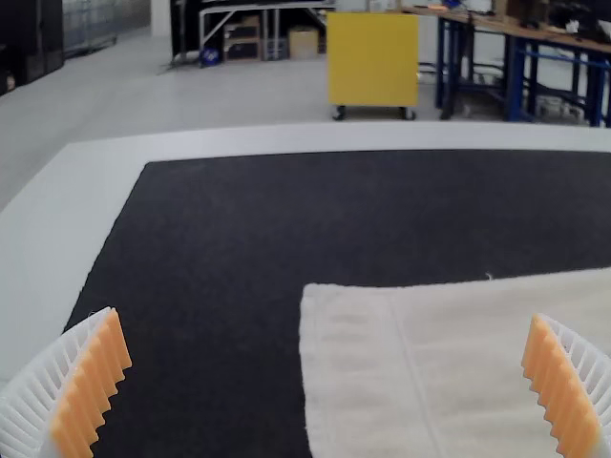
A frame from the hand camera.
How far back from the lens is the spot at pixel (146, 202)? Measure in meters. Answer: 0.708 meters
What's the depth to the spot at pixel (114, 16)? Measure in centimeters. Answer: 698.8 centimeters
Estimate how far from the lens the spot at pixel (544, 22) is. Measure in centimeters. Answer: 290.8 centimeters
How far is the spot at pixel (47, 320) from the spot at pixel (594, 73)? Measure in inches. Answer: 164.2 inches
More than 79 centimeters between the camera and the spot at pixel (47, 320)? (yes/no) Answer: no
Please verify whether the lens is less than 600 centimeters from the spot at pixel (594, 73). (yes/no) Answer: yes
